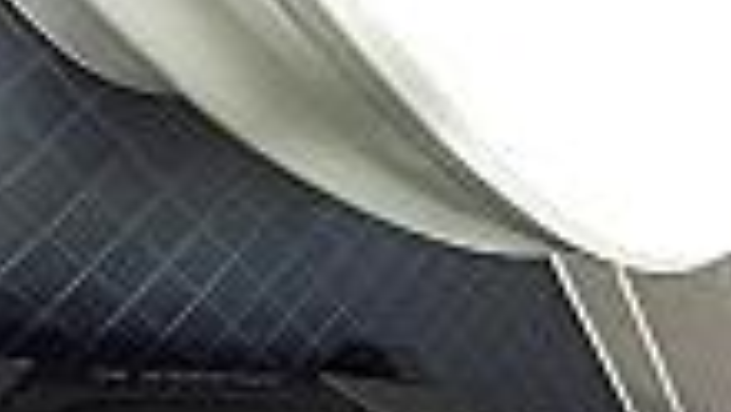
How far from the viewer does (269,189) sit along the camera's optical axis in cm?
65.9

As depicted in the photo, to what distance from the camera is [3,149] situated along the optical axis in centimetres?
49.3

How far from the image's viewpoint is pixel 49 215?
51.8 cm

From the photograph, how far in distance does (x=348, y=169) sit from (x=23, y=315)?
0.449 m

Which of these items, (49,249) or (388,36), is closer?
(388,36)

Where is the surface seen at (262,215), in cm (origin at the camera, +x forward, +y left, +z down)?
(65.6, 11.5, 1.2)

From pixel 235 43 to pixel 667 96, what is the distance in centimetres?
14.9

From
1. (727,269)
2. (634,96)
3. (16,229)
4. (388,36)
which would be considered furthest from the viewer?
(727,269)

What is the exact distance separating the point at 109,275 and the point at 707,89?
1.653 feet

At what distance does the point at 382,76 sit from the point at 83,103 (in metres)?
0.484

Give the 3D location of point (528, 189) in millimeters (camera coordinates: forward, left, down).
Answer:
(160, -43, -4)

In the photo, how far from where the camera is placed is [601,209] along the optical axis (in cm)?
18.5

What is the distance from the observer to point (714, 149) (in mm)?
238

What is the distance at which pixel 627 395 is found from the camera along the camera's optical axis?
1.225m

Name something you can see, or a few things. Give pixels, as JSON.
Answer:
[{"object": "lid", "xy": [654, 69]}]

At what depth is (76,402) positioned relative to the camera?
13.50 inches

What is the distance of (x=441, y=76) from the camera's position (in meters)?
0.137

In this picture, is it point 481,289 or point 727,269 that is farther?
point 481,289
